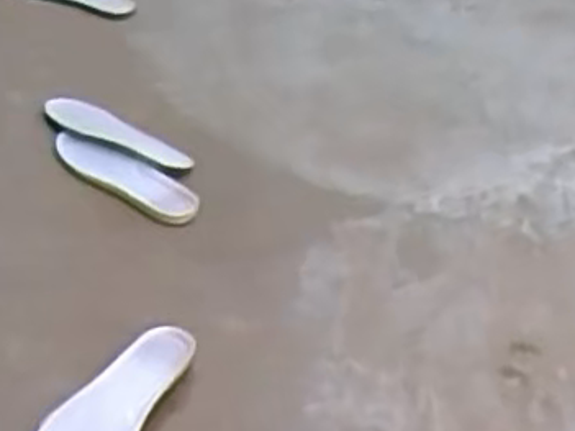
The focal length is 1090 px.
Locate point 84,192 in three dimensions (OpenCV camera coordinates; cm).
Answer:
(-24.3, -2.7, 129.5)

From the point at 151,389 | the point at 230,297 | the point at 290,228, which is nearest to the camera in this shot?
the point at 151,389

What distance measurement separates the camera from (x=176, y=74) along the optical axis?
155.3 centimetres

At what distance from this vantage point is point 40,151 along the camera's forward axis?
4.603 ft

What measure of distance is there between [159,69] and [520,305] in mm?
651

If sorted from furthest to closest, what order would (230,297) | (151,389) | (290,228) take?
(290,228) → (230,297) → (151,389)

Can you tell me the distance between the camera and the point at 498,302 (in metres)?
1.189

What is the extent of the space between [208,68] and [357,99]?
22.6 centimetres

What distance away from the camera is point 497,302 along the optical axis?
1.188 meters

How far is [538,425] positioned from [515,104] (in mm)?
613

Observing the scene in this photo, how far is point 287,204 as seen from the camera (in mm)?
1320

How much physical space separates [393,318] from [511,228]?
22.9 centimetres

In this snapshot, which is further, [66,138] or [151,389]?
[66,138]

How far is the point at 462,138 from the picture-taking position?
1.495 meters

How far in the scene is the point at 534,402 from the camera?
3.548ft

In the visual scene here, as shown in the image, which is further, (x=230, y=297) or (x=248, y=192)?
(x=248, y=192)

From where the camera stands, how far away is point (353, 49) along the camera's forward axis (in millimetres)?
1617

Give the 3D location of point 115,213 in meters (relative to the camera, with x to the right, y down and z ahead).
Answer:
(-0.203, -0.002, 1.280)

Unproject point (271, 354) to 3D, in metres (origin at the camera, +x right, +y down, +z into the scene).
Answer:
(-0.017, 0.136, 1.081)

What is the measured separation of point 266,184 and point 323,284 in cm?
20.2

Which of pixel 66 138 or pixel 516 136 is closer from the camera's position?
pixel 66 138

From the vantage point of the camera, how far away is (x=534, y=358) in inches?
44.31

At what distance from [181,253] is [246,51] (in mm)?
409
